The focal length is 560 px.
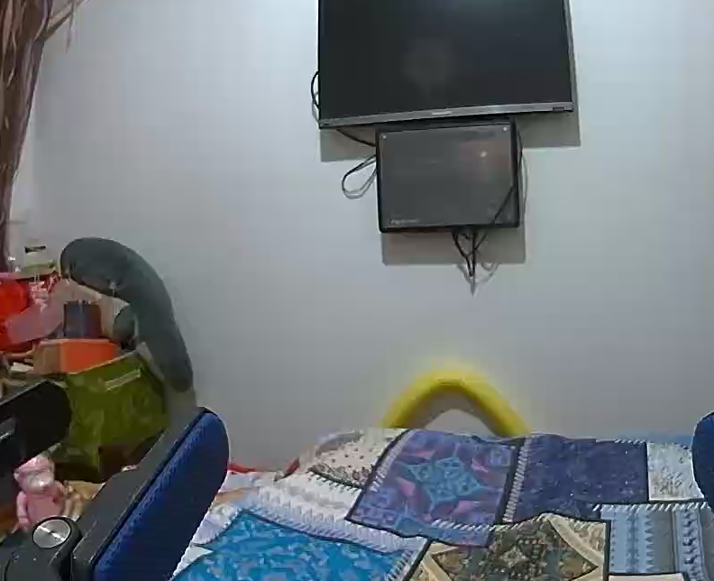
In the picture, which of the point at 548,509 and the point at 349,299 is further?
the point at 349,299

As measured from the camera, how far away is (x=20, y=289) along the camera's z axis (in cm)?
173.5

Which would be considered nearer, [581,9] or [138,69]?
[581,9]

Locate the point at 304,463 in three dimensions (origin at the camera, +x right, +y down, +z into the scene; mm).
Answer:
(-97, 295, 927)

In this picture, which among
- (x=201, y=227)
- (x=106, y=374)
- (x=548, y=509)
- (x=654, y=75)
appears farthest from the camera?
(x=201, y=227)

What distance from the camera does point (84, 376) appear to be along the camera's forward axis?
1526 mm

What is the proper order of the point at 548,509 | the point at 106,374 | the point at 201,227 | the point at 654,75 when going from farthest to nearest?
the point at 201,227 > the point at 106,374 > the point at 654,75 > the point at 548,509

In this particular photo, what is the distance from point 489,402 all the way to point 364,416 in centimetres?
39.4

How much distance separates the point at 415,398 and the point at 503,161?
72.7cm

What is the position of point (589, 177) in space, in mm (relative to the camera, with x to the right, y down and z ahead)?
(635, -313, 1421)

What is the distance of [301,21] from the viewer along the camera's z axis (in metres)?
1.616

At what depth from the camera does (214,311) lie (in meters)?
1.818

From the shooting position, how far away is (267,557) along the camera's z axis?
0.630 metres

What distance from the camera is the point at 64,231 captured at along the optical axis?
6.527 ft

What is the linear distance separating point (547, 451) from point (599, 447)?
88 millimetres

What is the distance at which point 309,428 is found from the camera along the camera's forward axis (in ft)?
5.811

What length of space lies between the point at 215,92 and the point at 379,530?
1.495 metres

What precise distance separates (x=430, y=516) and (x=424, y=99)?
3.643ft

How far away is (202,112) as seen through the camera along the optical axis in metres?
1.756

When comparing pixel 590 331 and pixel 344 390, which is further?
pixel 344 390

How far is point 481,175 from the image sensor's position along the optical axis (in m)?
1.440

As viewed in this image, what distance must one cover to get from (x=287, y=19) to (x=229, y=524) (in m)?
1.491

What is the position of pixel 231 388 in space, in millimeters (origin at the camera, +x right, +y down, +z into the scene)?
(-430, 328, 1836)
